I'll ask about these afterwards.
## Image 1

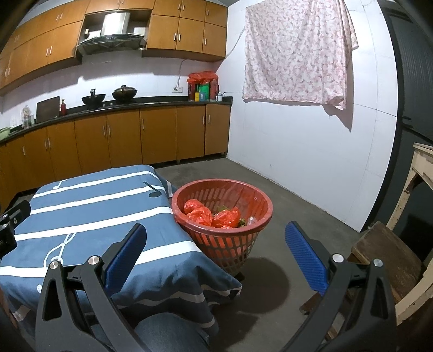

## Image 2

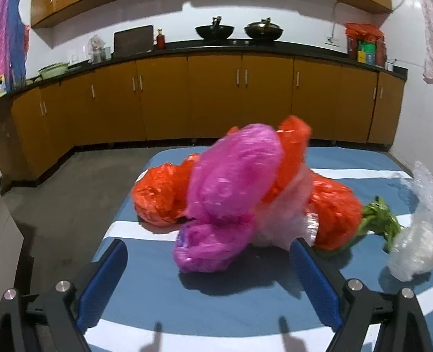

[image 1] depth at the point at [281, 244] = 0.90 meters.
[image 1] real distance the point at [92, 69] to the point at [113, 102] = 0.68 meters.
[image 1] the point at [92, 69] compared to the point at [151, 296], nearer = The point at [151, 296].
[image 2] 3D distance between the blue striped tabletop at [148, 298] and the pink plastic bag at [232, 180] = 0.13 meters.
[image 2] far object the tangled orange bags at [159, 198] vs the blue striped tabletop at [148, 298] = The tangled orange bags.
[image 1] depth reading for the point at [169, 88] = 2.03 meters.
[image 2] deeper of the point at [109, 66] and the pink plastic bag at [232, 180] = The point at [109, 66].
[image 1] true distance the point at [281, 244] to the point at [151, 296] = 0.88 meters.
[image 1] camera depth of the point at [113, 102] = 1.50 meters.
